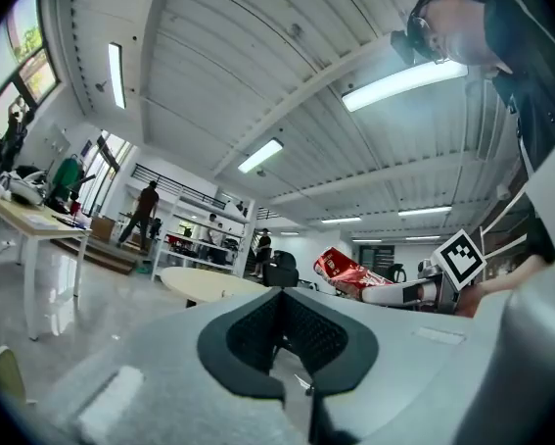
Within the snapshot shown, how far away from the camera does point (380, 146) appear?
181.1 centimetres

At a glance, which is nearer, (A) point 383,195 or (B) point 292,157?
(B) point 292,157

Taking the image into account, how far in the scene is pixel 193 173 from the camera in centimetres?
336.4

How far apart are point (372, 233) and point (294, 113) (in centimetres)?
490.4

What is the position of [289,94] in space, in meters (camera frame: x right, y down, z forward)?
(0.137, -1.543, 1.431)

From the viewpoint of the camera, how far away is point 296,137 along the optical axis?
2.128 m

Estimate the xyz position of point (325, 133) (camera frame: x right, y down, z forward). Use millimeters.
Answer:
(707, -1305, 1910)

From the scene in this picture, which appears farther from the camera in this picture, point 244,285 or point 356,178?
point 356,178

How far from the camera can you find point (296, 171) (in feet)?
9.819

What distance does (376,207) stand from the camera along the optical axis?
142.01 inches

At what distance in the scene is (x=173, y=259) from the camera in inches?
141.45

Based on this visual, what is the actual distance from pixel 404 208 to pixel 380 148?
95.03 inches

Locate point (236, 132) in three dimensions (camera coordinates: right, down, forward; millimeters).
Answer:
(-709, -1525, 2232)

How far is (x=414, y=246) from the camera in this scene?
13.291 ft

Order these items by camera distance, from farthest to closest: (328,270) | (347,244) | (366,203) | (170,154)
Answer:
1. (347,244)
2. (366,203)
3. (170,154)
4. (328,270)

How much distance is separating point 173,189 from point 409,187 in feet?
27.545

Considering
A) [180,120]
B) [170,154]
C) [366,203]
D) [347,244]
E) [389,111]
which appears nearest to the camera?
[389,111]

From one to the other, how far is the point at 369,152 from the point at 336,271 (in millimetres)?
2509

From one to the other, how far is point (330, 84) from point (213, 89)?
1491 millimetres

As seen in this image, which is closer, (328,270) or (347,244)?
(328,270)

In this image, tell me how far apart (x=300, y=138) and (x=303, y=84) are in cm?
90.8

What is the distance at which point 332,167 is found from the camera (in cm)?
260.3

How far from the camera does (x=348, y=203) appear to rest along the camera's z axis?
380.3cm
